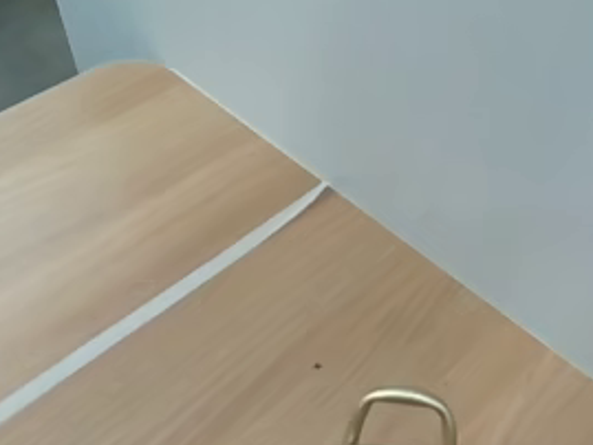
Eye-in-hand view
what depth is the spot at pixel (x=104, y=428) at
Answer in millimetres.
504 millimetres
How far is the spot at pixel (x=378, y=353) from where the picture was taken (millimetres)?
538 millimetres
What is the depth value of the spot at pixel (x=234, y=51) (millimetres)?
647 millimetres
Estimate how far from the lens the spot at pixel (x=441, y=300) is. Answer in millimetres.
566 millimetres
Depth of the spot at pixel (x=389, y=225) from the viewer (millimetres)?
610 millimetres
